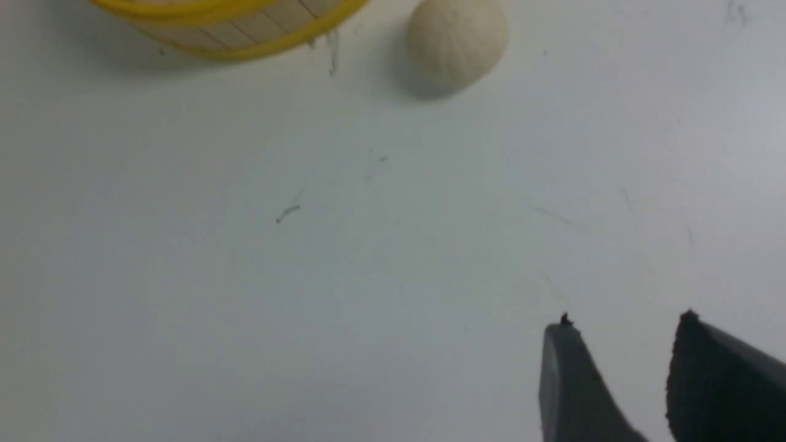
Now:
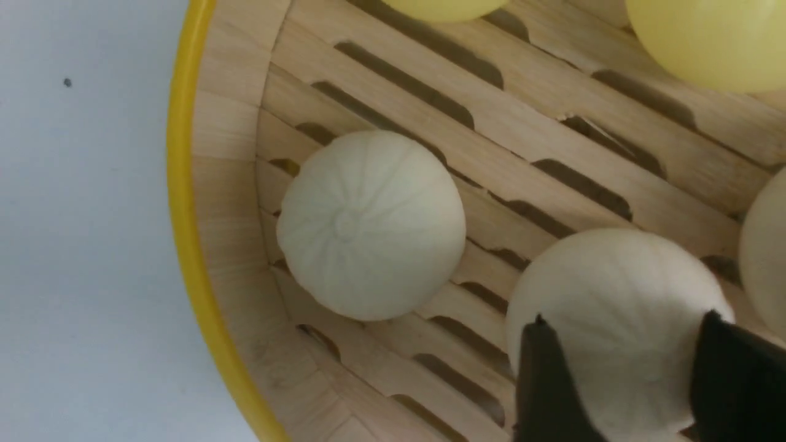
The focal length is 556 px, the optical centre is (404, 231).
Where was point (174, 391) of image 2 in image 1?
[55, 100]
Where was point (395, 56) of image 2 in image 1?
out of view
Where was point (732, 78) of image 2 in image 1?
out of view
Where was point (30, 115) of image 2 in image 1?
out of view
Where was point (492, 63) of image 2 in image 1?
out of view
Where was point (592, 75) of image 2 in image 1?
out of view
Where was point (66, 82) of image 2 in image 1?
out of view
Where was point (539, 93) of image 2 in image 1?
out of view
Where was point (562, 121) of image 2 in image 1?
out of view
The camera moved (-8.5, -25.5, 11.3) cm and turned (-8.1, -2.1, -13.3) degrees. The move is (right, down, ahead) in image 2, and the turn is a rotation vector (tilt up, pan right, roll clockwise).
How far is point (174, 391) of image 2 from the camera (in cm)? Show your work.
In image 1: (55, 100)
Lens distortion: small
Corrected for the turn = (55, 100) rotated by (8.1, 2.1, 13.3) degrees = (114, -61)
Shift in y = -61 − 391 = -452 px
Pixels from centre = -61 − 231 = -292 px
Depth = (focal length × move down − pixels from centre × move ahead) ÷ shift = (556 × (-25.5) − (-292) × 11.3) ÷ (-452) = (-14178 − (-3299.6)) ÷ (-452) = -10878.4 ÷ (-452) = 24.1 cm
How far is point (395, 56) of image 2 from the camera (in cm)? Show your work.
In image 1: out of view, so can't triangulate
Depth ≈ 17.1 cm
